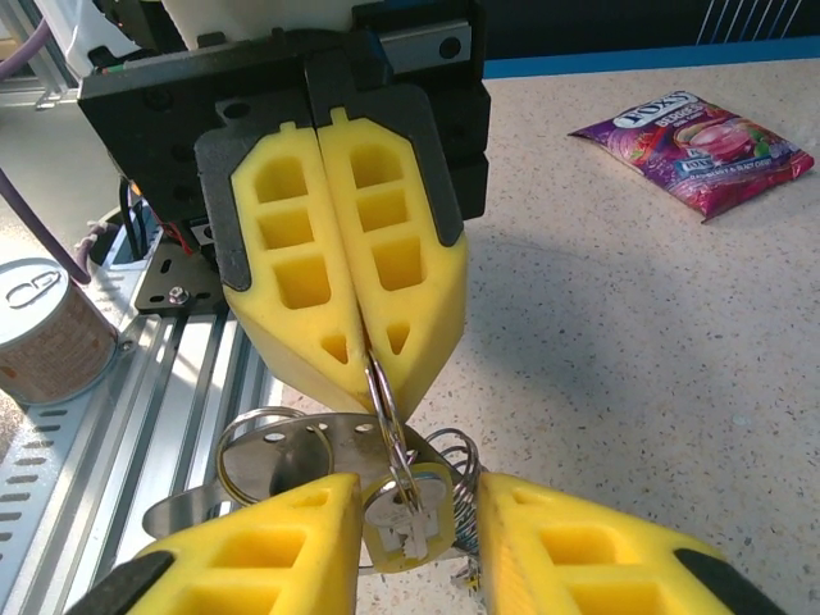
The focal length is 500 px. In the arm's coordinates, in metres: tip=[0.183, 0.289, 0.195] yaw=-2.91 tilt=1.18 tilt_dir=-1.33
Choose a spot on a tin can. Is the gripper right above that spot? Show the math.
Tin can: at (58, 342)
Going straight down, the gripper lands at: (421, 529)
Gap right in the image ≈ -0.219 m
Gap up in the image ≈ 0.148 m
Image right, in the arm's axes = (cos(yaw), sin(yaw)) = (cos(-2.91), sin(-2.91)) = (-0.973, -0.230)
Image up, in the arm's axes = (-sin(yaw), cos(yaw)) = (0.230, -0.973)
Move = gap right * image right + gap up * image up = -0.219 * (-0.973, -0.230) + 0.148 * (0.230, -0.973) = (0.247, -0.094) m
Target = tip + move = (0.183, 0.289) + (0.247, -0.094) = (0.430, 0.195) m
Distance to move = sqrt(0.247^2 + (-0.094)^2) = 0.264 m
Lined up (within 0.02 m)? 0.264 >= 0.02, so no
